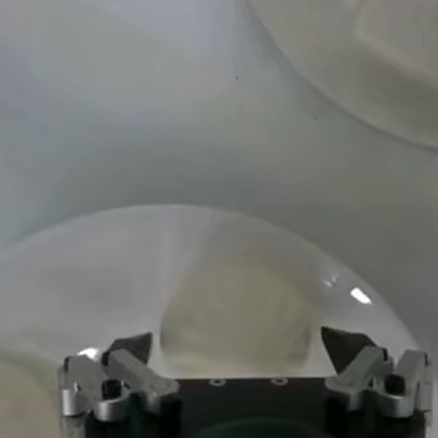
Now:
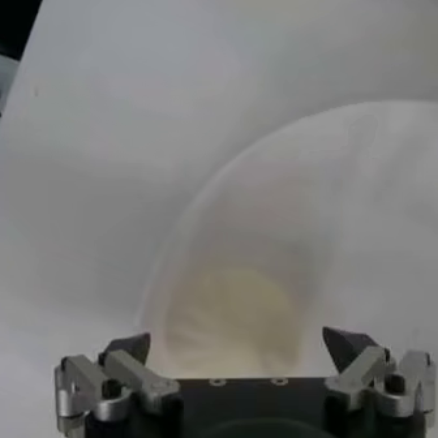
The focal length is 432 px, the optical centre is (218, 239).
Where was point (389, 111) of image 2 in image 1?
[194, 218]
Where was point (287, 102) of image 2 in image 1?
[106, 180]
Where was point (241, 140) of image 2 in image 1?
[47, 215]
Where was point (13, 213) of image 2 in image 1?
out of view
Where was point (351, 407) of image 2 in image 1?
on the gripper
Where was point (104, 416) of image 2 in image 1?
on the gripper
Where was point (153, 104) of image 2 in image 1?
out of view
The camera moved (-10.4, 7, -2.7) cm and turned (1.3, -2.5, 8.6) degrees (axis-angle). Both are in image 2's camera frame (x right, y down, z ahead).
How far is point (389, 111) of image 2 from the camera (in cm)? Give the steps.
Same point in image 1: (194, 218)
Lens distortion: small
Without the rotation = (194, 218) rotated by (-1.3, 2.5, -8.6) degrees = (211, 230)
Shift in x = 211 − 389 = -178 px
Pixels from centre = 211 − 218 = -7 px
Depth = (focal length × move right − pixels from centre × move ahead) / shift = (432 × (-10.4) − (-7) × (-2.7)) / (-178) = (-4492.8 − 18.9) / (-178) = -4511.7 / (-178) = 25.3 cm
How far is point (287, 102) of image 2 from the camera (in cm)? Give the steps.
Same point in image 1: (106, 180)
Lens distortion: small
Without the rotation = (106, 180) rotated by (-1.3, 2.5, -8.6) degrees = (119, 206)
Shift in x = 119 − 287 = -168 px
Pixels from centre = 119 − 218 = -99 px
Depth = (focal length × move right − pixels from centre × move ahead) / shift = (432 × (-10.4) − (-99) × (-2.7)) / (-168) = (-4492.8 − 267.3) / (-168) = -4760.1 / (-168) = 28.3 cm
